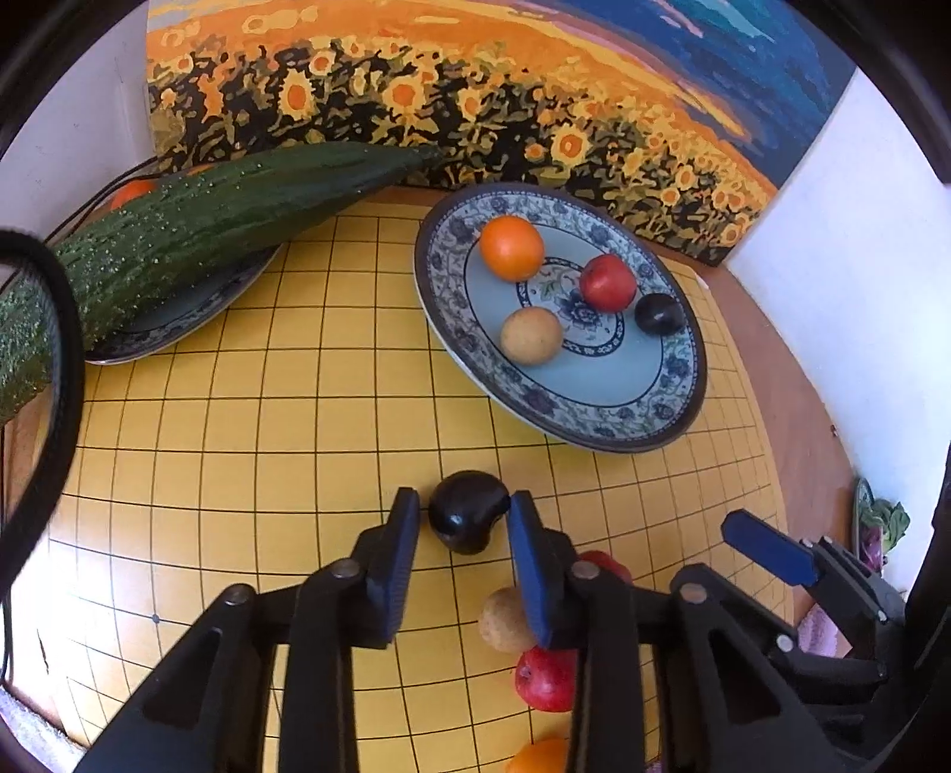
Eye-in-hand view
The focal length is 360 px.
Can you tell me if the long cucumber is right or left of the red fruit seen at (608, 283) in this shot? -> Left
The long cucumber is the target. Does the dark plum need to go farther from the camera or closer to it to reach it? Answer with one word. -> Closer
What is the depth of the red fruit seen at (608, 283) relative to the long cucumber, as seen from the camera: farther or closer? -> Farther
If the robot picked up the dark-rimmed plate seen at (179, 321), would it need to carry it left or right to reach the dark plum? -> Right
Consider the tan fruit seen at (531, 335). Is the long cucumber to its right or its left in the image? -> Left
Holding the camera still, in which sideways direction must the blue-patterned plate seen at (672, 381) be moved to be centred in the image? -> Left
